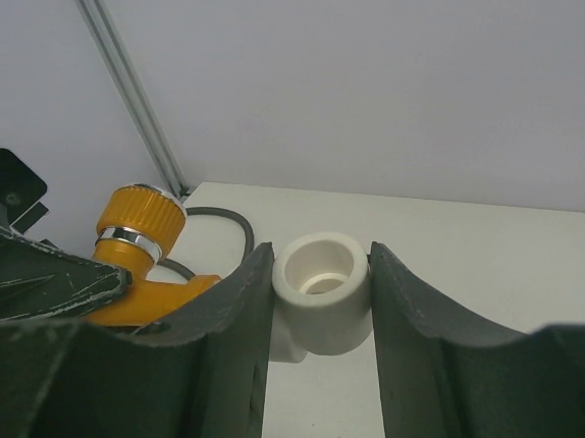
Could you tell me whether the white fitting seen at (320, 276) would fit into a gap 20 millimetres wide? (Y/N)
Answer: N
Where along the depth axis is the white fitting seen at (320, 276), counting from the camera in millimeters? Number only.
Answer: 147
